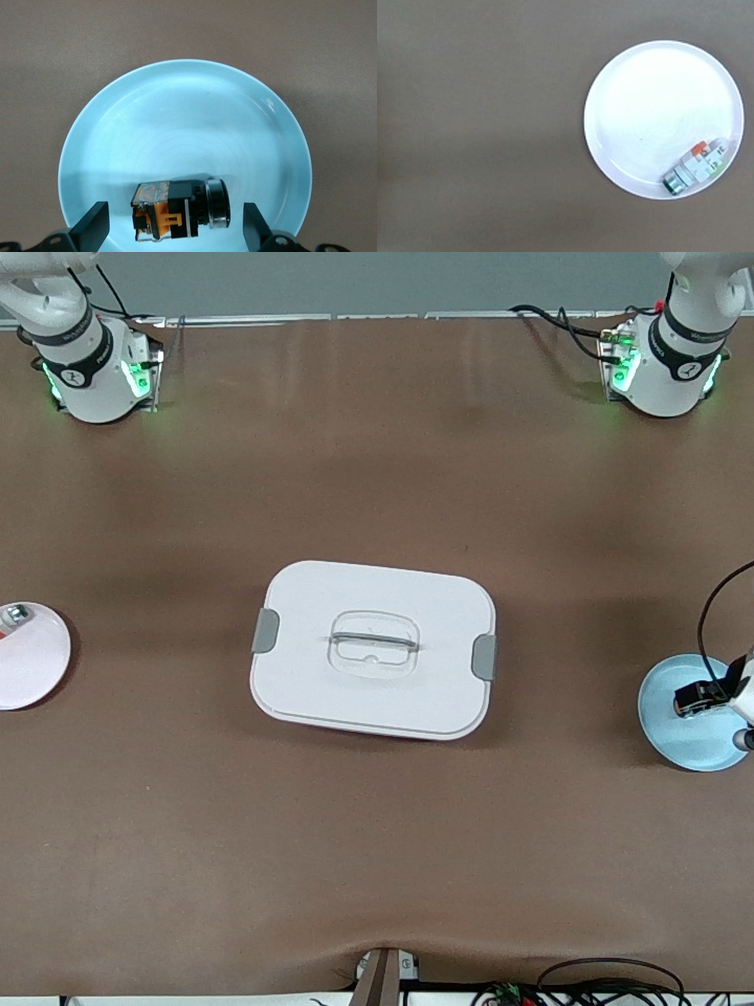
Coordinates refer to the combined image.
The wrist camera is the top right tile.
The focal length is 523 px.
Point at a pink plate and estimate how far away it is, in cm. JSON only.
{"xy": [664, 120], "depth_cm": 61.2}
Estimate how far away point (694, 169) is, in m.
0.589
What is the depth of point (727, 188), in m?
0.627
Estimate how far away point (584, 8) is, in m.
0.598
